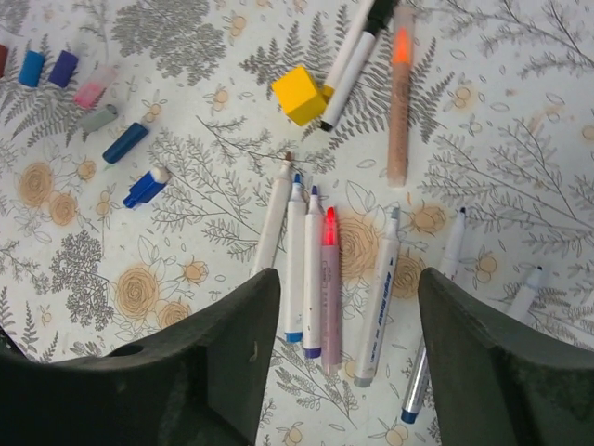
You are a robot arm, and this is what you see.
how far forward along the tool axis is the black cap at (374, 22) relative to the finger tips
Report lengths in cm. 19.6 cm
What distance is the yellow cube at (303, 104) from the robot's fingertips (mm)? 152 mm
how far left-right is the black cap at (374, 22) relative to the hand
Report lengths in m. 0.017 m right
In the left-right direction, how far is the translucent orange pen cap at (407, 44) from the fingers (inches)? 1.5 in right
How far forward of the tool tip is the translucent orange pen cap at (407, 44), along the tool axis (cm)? 17.9 cm
